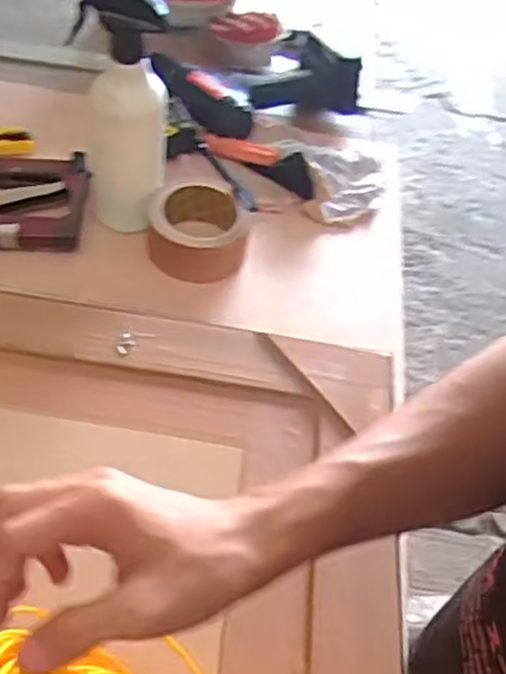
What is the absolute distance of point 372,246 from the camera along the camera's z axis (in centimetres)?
80.7

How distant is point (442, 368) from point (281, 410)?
3.997ft

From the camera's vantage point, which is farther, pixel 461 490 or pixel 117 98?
pixel 117 98

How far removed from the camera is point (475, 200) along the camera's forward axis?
7.203 feet

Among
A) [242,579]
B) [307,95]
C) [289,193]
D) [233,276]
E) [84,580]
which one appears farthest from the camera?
[307,95]

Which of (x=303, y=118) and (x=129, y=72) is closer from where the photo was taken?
(x=129, y=72)

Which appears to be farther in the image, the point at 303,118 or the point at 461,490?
the point at 303,118

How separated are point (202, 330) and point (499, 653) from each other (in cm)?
36.9

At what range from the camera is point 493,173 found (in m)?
2.288

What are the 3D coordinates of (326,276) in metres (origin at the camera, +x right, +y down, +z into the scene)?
(0.074, -0.062, 0.770)

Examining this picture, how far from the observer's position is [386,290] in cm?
76.7

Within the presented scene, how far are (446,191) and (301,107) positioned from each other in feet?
4.603

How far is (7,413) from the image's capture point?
1.871ft

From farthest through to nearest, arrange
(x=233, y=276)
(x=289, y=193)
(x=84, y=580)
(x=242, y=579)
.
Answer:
(x=289, y=193), (x=233, y=276), (x=84, y=580), (x=242, y=579)

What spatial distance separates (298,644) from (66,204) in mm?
479

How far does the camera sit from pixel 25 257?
27.63 inches

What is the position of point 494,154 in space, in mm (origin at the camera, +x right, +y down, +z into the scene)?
(735, -560, 2341)

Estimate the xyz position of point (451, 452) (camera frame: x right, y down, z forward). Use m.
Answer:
(0.097, 0.056, 0.374)

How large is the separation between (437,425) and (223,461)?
0.780ft

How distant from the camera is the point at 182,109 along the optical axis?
834 millimetres

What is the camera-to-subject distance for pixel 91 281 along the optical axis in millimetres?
695

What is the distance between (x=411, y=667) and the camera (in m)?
0.511

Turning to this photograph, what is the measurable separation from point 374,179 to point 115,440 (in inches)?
17.54
